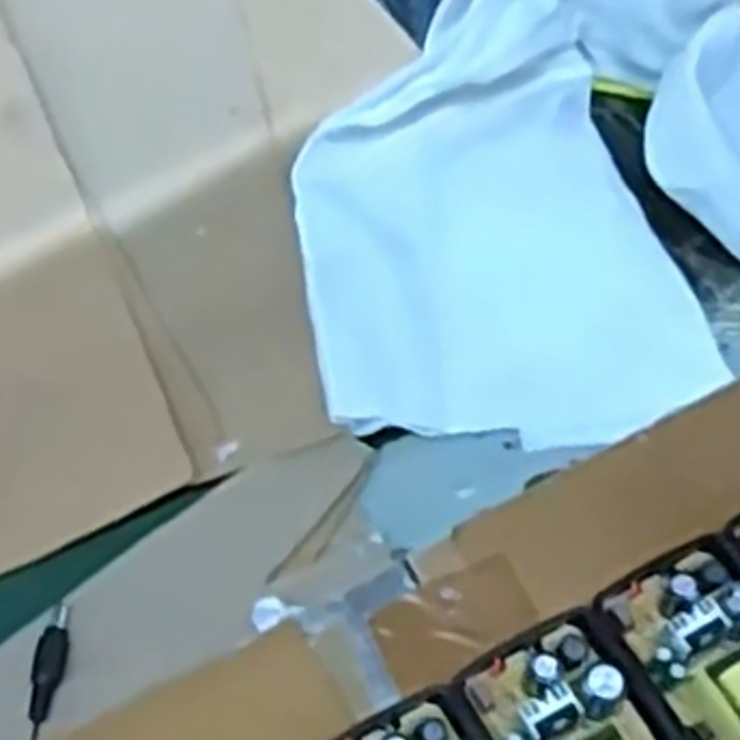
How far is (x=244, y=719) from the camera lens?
368mm

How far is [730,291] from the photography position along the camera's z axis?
1.621 feet

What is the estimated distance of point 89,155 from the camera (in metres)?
0.530

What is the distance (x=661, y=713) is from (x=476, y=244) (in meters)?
0.209

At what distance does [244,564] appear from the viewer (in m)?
0.434

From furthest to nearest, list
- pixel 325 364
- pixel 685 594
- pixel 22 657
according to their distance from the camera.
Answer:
pixel 325 364 > pixel 22 657 > pixel 685 594

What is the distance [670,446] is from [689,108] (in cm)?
14.9

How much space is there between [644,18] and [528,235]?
0.104m

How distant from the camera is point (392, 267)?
483 millimetres

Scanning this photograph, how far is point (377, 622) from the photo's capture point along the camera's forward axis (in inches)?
14.89

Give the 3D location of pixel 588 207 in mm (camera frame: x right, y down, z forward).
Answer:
(87, -65, 495)

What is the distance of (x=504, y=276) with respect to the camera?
0.486m

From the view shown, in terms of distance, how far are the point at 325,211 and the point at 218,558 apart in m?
0.148

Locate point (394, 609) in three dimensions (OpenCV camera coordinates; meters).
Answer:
(0.008, 0.075, 0.380)

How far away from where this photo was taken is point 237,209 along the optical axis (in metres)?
0.512

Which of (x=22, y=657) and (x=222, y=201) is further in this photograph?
(x=222, y=201)

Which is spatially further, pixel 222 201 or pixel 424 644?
pixel 222 201

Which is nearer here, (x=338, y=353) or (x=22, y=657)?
(x=22, y=657)

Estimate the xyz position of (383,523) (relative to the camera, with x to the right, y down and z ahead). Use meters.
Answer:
(0.005, 0.057, 0.447)

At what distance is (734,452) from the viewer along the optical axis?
1.317 feet

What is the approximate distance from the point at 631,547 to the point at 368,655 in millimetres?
91

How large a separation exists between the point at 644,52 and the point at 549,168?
0.069 m

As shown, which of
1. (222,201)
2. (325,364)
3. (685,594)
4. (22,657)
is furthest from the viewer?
(222,201)
